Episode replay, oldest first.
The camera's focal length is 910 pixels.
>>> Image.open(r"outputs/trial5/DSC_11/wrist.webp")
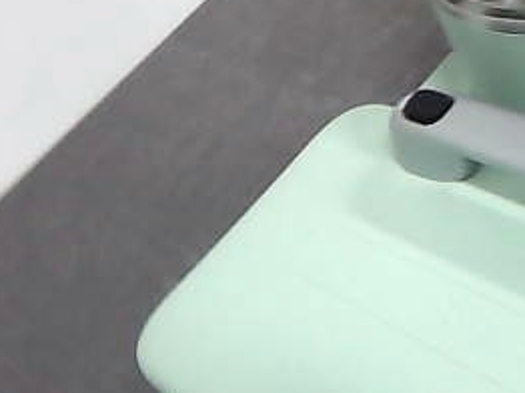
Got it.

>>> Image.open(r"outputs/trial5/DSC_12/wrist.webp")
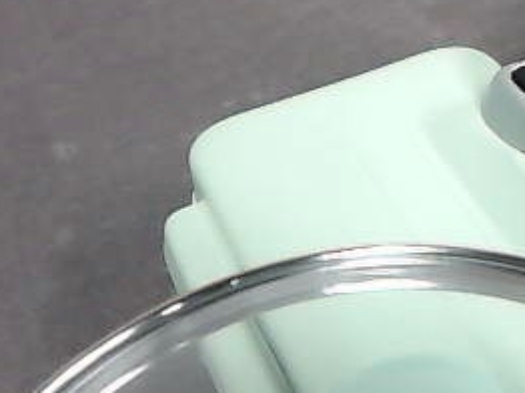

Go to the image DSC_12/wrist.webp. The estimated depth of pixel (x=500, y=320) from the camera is 0.20 m.
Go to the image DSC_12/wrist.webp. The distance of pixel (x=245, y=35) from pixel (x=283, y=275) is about 0.46 m.
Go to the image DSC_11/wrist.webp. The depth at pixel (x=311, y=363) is 0.35 m.
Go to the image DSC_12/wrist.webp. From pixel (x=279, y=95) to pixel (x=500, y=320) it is 0.41 m.
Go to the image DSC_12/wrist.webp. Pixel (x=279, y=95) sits 0.59 m from the camera.
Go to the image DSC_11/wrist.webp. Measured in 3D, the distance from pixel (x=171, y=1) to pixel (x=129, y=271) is 0.26 m.
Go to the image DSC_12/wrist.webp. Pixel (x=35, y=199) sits 0.55 m from the camera.
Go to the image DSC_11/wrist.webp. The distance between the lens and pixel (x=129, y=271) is 0.58 m.
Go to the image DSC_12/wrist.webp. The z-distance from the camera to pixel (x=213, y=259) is 0.40 m.
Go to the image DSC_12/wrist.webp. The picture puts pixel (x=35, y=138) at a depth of 0.59 m.
